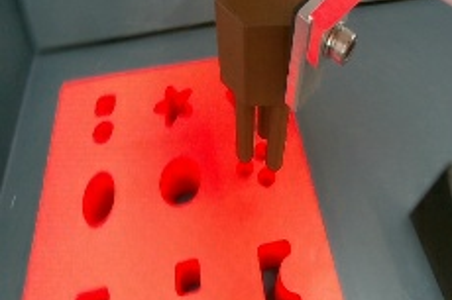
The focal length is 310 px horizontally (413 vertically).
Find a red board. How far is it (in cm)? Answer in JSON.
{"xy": [140, 287], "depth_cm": 22.6}
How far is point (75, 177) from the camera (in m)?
0.267
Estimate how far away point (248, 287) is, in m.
0.227
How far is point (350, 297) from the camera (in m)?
0.273
